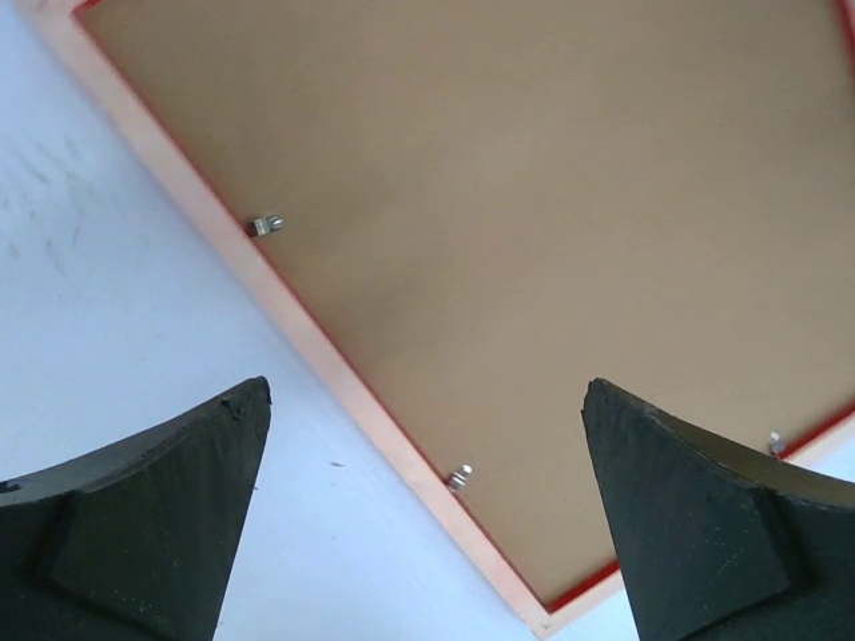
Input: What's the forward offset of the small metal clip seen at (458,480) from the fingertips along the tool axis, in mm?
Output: 47 mm in the pointing direction.
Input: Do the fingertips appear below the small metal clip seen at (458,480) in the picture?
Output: No.
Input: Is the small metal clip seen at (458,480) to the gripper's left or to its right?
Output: right
